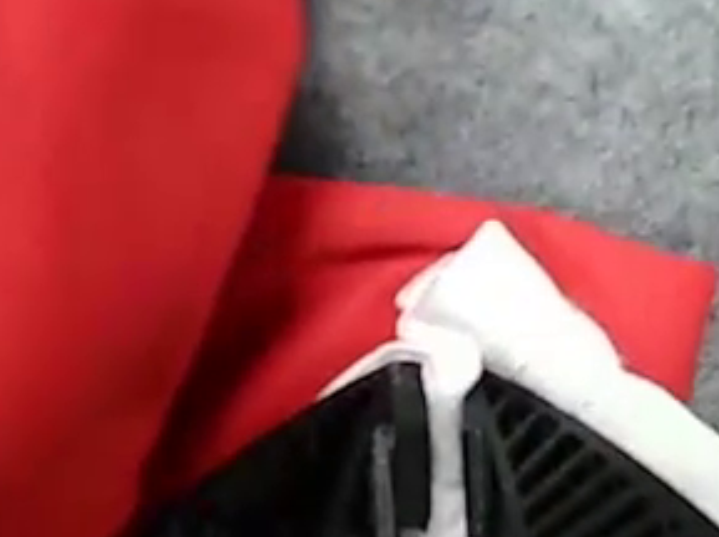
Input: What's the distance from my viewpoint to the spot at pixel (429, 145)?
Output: 11.3 cm.
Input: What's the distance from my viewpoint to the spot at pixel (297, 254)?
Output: 11.5 cm.
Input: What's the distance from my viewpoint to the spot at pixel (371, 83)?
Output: 11.2 cm.
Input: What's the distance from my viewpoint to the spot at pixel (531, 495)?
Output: 10.6 cm.
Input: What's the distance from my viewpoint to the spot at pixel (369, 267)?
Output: 11.6 cm.
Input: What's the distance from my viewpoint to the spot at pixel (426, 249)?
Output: 11.5 cm.
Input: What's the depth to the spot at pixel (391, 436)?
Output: 11.5 cm.
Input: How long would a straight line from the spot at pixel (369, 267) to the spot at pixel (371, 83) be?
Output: 1.9 cm.
